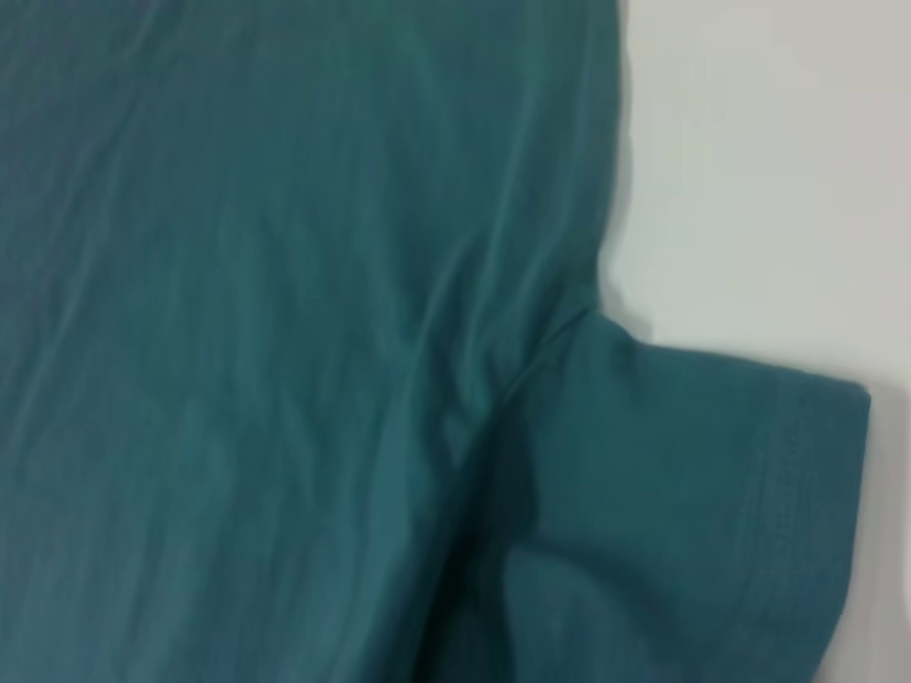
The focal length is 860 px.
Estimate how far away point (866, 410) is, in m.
0.203
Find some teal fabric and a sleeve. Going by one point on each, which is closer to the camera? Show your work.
Teal fabric: pixel (333, 430), depth ≈ 27.0 cm
Sleeve: pixel (659, 534), depth ≈ 21.3 cm
Comparison: 21.3 < 27.0
Closer: sleeve
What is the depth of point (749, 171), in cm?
24.6
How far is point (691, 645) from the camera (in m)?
0.198
